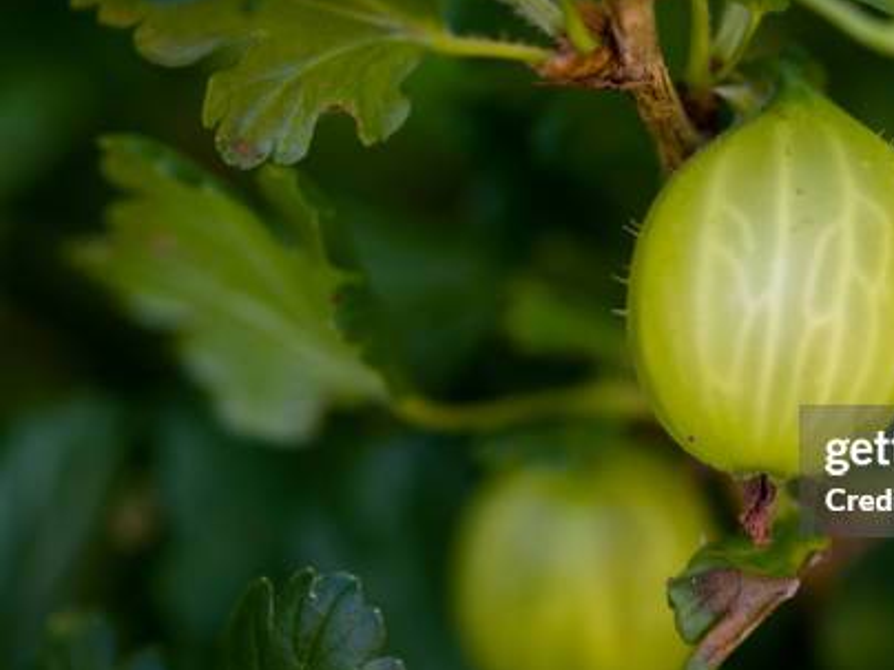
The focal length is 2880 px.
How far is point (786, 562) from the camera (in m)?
0.163
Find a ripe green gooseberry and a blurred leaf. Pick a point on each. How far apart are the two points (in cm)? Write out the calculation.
Ripe green gooseberry: pixel (782, 284), depth ≈ 15.4 cm
Blurred leaf: pixel (284, 45), depth ≈ 16.4 cm
Gap across the image ≈ 3.1 cm
Depth gap = 16.4 - 15.4 = 1.0 cm
Total distance = sqrt(gap across the image^2 + depth gap^2) = sqrt(3.1^2 + 1.0^2) = 3.3 cm
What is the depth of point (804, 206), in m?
0.155
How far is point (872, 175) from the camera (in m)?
0.157
